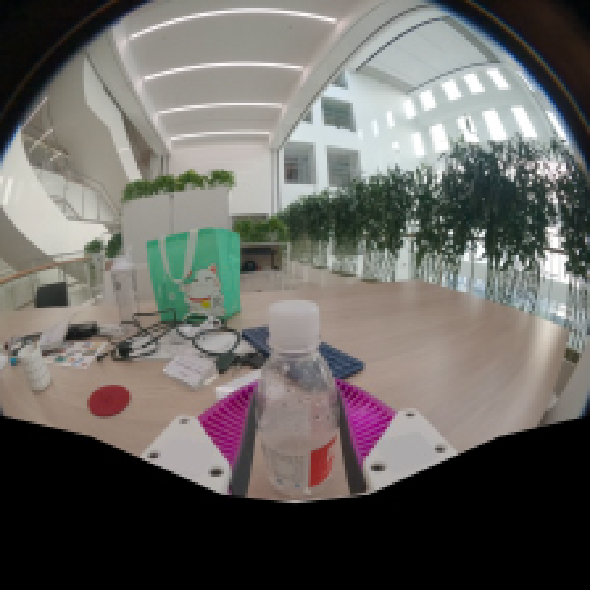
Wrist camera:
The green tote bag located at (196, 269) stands 242 mm high.
